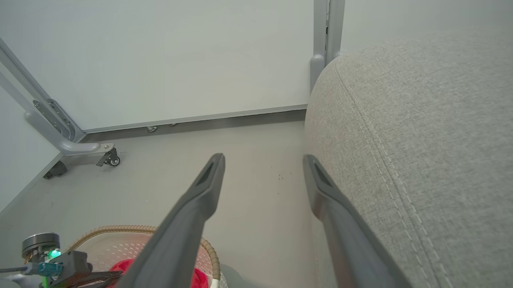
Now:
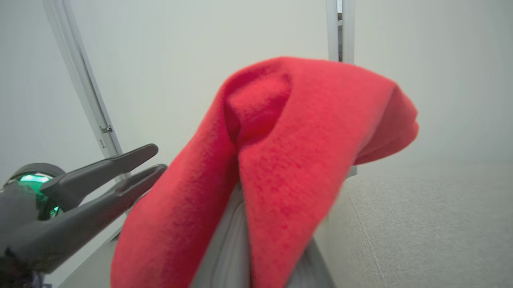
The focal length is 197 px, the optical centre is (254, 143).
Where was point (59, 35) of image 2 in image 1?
out of view
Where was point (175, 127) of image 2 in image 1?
[75, 12]
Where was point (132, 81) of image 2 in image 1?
out of view
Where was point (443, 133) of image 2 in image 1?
out of view
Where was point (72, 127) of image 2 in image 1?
out of view
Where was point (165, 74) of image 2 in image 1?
out of view
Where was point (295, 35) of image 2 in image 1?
out of view
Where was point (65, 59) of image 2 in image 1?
out of view
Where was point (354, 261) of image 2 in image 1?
[345, 183]
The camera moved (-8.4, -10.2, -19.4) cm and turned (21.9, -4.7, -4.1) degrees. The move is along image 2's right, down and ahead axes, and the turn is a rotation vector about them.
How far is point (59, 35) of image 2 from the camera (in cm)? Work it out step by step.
In image 1: out of view, so can't triangulate
Depth ≈ 66.5 cm
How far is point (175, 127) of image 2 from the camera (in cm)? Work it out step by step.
In image 1: (75, 12)
Lens distortion: too large to triangulate
Depth ≈ 85.0 cm
